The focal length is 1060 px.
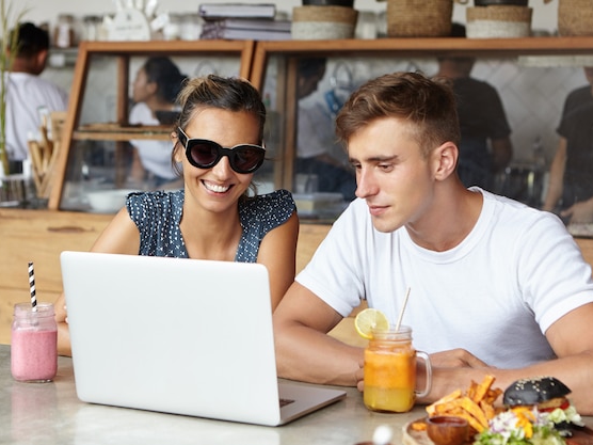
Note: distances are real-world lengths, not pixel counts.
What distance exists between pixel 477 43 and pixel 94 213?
1.58m

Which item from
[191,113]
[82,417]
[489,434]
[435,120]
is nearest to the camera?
[489,434]

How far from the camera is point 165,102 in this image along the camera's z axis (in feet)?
13.5

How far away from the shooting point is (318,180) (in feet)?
12.7

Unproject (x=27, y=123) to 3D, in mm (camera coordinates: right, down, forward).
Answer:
(-1267, -467, 4975)

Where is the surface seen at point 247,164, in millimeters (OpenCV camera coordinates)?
(-113, -134, 2462)

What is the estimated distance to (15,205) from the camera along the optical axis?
430cm

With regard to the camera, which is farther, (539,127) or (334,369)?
(539,127)

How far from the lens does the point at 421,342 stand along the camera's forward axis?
2.25 metres

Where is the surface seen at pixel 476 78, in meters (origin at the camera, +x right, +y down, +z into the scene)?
(0.63, -0.51, 3.72)

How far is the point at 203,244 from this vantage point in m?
2.66

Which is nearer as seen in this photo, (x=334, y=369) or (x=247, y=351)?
(x=247, y=351)

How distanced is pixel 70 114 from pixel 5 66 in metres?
0.73

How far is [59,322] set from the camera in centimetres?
240

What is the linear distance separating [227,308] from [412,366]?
1.12 ft

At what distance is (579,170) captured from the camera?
11.8 ft

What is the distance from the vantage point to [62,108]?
517 cm

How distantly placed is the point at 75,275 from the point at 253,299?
1.14ft

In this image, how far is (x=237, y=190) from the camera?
2.51 m

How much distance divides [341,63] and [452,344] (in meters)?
1.87

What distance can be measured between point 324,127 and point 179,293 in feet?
7.53

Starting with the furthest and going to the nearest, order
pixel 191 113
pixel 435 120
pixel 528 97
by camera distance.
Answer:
pixel 528 97, pixel 191 113, pixel 435 120

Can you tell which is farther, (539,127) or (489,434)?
(539,127)
